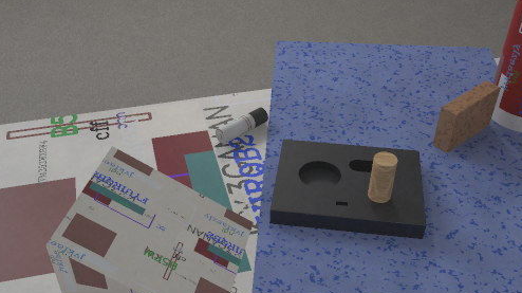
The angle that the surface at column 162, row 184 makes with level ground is 27 deg.
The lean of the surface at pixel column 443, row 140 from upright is 0 deg.
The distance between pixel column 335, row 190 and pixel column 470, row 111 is 14 cm.
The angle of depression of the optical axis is 38 deg.
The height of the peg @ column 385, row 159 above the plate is 3 cm.
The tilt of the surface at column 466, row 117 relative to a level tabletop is 90 deg.
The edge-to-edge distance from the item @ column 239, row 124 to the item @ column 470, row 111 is 15 cm.
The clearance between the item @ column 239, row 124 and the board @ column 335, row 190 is 4 cm.
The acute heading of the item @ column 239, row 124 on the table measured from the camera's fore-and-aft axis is 48 deg.
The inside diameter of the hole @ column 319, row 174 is 3 cm.
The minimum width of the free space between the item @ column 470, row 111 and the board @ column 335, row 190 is 3 cm.
